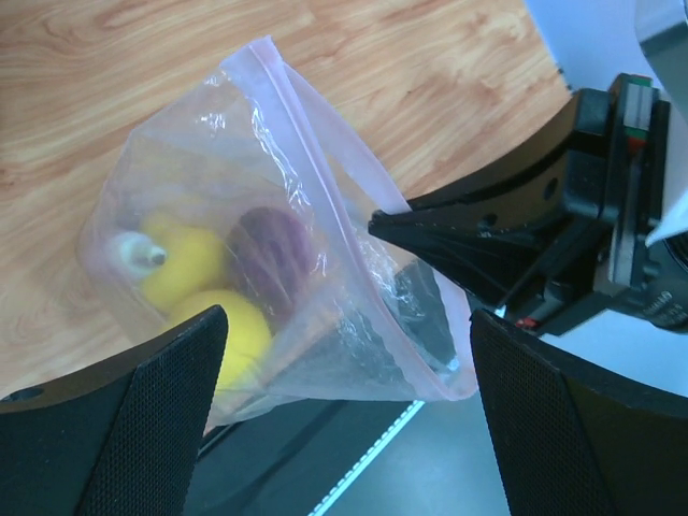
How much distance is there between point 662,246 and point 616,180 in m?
0.034

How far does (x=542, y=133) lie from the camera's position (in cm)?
15.6

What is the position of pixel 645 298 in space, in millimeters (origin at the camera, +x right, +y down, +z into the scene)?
(107, 14, 151)

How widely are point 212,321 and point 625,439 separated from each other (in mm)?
110

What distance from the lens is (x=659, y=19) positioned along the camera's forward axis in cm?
8.6

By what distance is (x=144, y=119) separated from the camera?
1.258 feet

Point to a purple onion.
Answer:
(268, 249)

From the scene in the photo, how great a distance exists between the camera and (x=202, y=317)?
5.06 inches

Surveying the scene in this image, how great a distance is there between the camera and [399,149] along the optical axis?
0.503 metres

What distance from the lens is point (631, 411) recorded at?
0.213 feet

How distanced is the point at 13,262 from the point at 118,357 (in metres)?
0.326

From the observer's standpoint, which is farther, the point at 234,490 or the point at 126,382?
the point at 234,490

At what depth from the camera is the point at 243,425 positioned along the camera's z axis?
0.396m

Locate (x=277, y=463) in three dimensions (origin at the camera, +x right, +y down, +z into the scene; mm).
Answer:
(-71, 197, 406)

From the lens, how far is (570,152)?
132 mm

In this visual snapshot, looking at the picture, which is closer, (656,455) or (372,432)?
(656,455)

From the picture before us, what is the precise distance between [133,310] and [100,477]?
1.032 feet

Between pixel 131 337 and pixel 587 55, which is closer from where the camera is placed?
pixel 131 337
